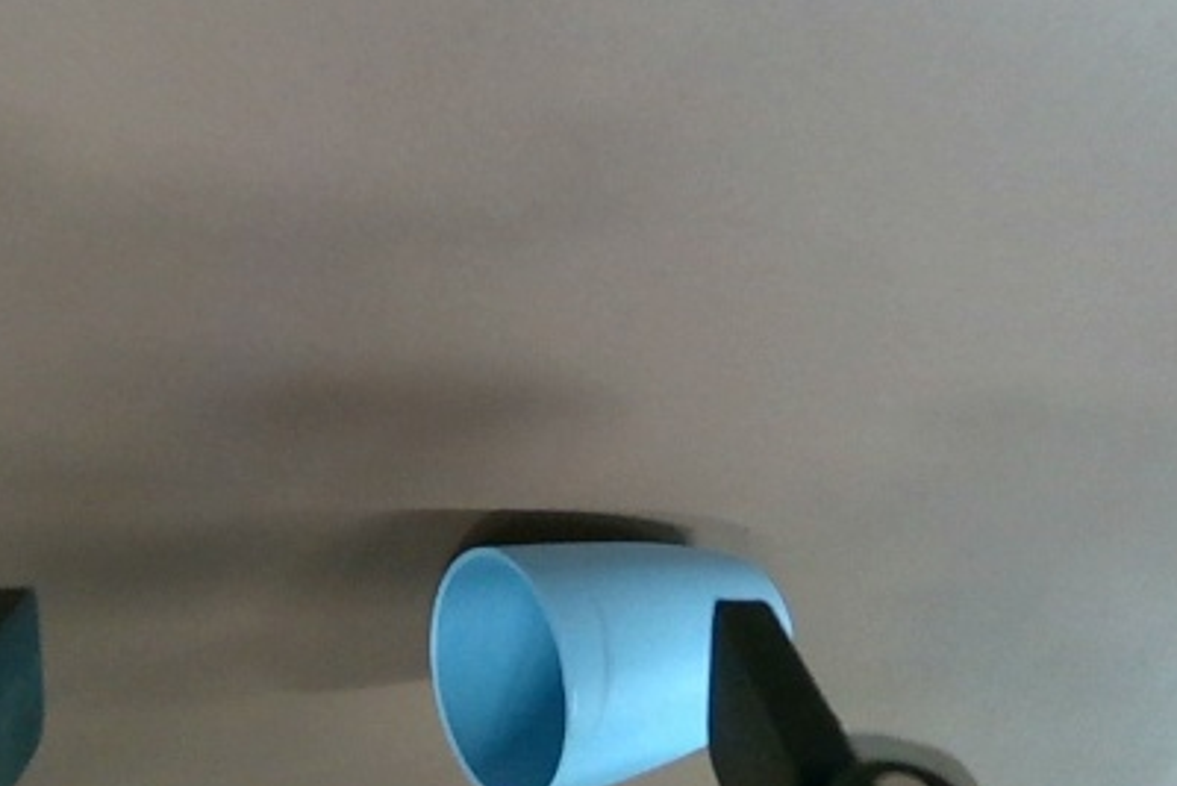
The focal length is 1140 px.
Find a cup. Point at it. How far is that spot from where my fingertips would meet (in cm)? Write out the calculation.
Where the fingertips would meet: at (376, 661), depth ≈ 16.4 cm
Cup: at (569, 675), depth ≈ 31.3 cm
Forward = object depth − fingertip depth = 31.3 − 16.4 = 14.9 cm
Right of the fingertips ≈ 4.4 cm
Down from the fingertips ≈ 6.0 cm
Distance = √(forward² + right² + down²) = √(14.9² + 4.4² + 6.0²) = 16.7 cm
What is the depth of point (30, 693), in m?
0.149
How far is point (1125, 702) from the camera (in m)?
0.632
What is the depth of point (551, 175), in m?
0.321
